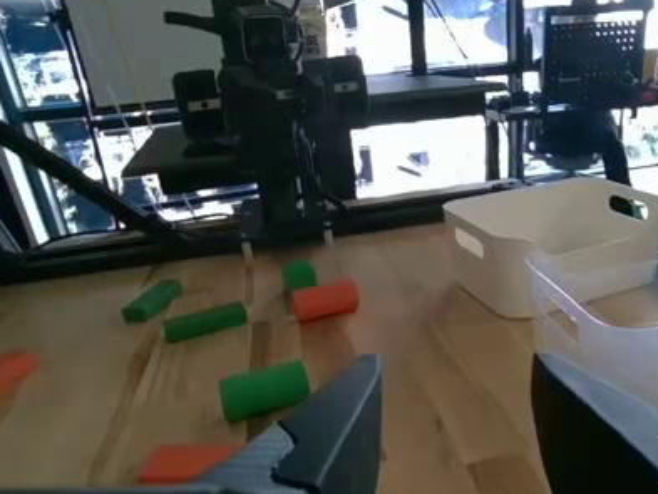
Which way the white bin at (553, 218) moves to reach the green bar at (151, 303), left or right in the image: left.
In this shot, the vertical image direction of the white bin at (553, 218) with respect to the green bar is up.
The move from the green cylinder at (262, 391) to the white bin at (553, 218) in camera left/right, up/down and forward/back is 27.7 centimetres right, 15.4 centimetres up and 26.6 centimetres forward.
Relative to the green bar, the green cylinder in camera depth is closer.
